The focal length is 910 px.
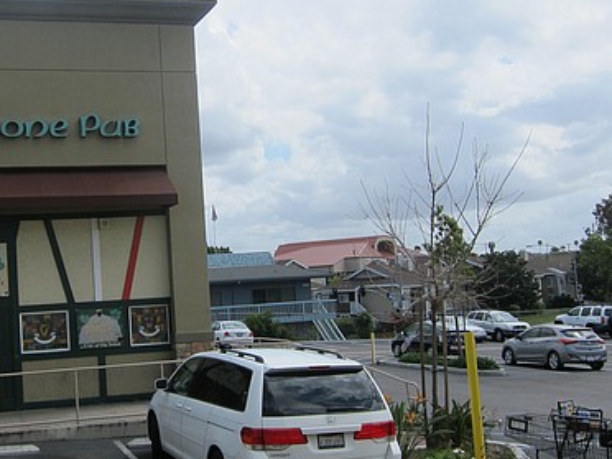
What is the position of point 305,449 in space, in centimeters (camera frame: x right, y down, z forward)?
(-1, 220, 918)

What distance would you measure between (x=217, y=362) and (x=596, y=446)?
4432mm

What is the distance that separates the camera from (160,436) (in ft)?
39.9

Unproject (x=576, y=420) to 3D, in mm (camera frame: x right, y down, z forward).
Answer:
(2953, 2099, 10437)

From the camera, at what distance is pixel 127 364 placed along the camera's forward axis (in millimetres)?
16646

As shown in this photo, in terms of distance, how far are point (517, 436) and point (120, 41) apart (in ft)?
34.4

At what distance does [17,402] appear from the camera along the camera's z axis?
16281 millimetres

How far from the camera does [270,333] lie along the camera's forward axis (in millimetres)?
37921

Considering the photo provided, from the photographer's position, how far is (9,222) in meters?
16.5

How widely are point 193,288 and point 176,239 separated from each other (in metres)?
1.00

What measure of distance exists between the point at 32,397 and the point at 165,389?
5429 mm

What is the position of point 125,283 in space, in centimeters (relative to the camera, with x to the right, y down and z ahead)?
(-345, 104, 1728)

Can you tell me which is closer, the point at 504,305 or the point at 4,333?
the point at 4,333

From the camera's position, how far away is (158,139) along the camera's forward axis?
57.5ft

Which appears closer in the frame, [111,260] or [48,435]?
[48,435]

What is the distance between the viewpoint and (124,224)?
57.0ft

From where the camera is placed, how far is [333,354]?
34.5ft

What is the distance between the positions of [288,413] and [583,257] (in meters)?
41.8

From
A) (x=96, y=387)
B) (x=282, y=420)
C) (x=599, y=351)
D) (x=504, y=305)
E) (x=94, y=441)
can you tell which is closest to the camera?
(x=282, y=420)

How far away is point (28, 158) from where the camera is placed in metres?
16.5

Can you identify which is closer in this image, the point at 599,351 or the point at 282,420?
the point at 282,420

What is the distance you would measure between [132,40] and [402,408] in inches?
363

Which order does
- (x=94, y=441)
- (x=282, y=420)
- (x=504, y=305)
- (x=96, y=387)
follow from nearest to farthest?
(x=282, y=420) < (x=94, y=441) < (x=96, y=387) < (x=504, y=305)
